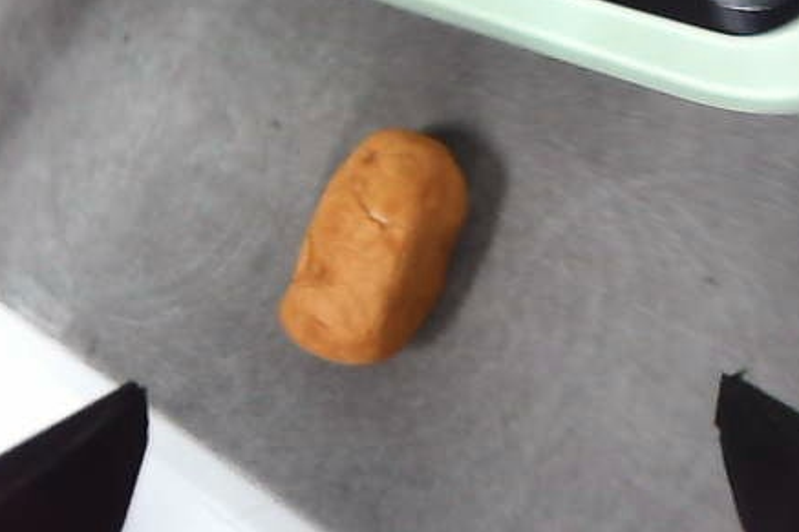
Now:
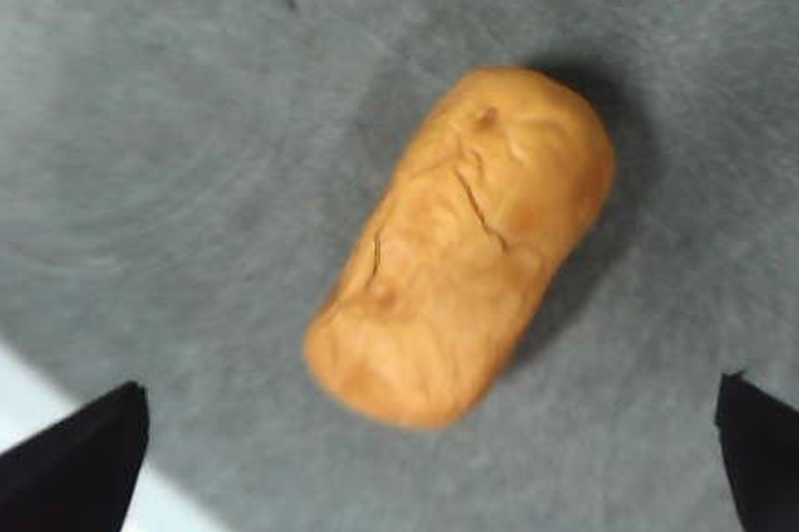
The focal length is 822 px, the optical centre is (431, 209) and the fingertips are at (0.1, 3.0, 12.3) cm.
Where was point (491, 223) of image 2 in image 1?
[372, 214]
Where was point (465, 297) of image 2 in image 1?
[362, 261]
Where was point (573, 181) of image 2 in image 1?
[419, 184]
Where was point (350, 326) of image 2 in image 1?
[301, 294]
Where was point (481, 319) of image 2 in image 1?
[373, 273]
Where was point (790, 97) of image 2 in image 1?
[577, 124]
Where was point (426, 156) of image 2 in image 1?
[335, 183]
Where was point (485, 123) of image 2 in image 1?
[368, 159]
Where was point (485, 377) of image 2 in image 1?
[383, 311]
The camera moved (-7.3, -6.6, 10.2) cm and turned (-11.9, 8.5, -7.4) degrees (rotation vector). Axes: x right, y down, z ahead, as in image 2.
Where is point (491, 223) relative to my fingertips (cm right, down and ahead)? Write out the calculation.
In image 1: (372, 214)
Lens distortion: small
With the camera's turn undone = (372, 214) rotated by (11.9, -8.5, 7.4) degrees = (256, 23)
Shift in x = 256 - 491 = -235 px
Pixels from centre = 256 - 431 = -175 px
Depth = (focal length * move right - pixels from centre * move ahead) / shift = (822 * (-7.3) - (-175) * 10.2) / (-235) = (-6000.6 - (-1785)) / (-235) = -4215.6 / (-235) = 17.9 cm
Right of the camera = (x - centre x) * depth / focal length = (491 - 431) * 17.9 / 822 = 1.3 cm
Down from the camera = (y - centre y) * depth / focal length = (223 - 209) * 17.9 / 822 = 0.3 cm
Offset = (right, down, depth) - fingertips = (1.3, 0.3, 17.9) - (0.1, 3.0, 12.3) = (1.2, -2.7, 5.6) cm
Between the fingers? no
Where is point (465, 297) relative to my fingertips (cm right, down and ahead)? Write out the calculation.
In image 1: (362, 261)
Lens distortion: small
With the camera's turn undone = (362, 261) rotated by (11.9, -8.5, 7.4) degrees = (240, 71)
Shift in y = 71 - 297 = -226 px
Pixels from centre = 71 - 209 = -138 px
Depth = (focal length * move down - pixels from centre * move ahead) / shift = (822 * (-6.6) - (-138) * 10.2) / (-226) = (-5425.2 - (-1407.6)) / (-226) = -4017.6 / (-226) = 17.8 cm
Right of the camera = (x - centre x) * depth / focal length = (465 - 431) * 17.8 / 822 = 0.7 cm
Down from the camera = (y - centre y) * depth / focal length = (297 - 209) * 17.8 / 822 = 1.9 cm
Offset = (right, down, depth) - fingertips = (0.7, 1.9, 17.8) - (0.1, 3.0, 12.3) = (0.6, -1.1, 5.5) cm
Between the fingers? no
